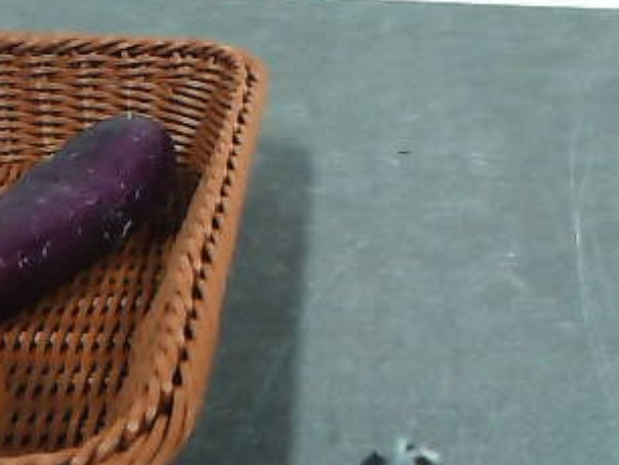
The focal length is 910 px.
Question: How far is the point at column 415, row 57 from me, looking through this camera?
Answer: 619 mm

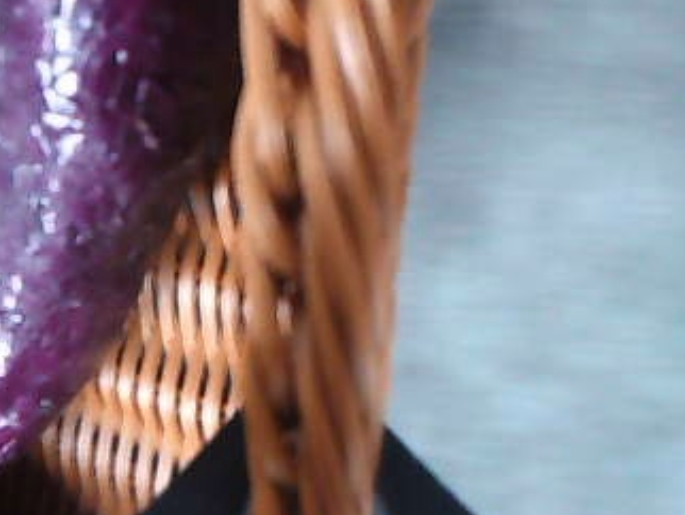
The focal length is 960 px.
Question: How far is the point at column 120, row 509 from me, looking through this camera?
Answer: 178 mm

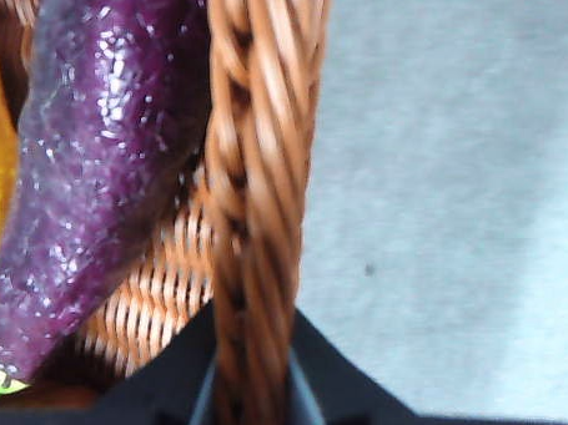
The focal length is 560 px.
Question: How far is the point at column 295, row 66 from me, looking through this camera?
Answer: 84 mm

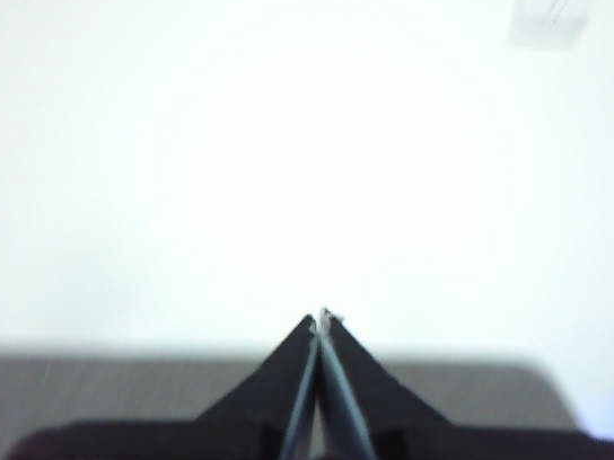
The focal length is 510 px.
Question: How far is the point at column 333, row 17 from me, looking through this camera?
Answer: 560 mm

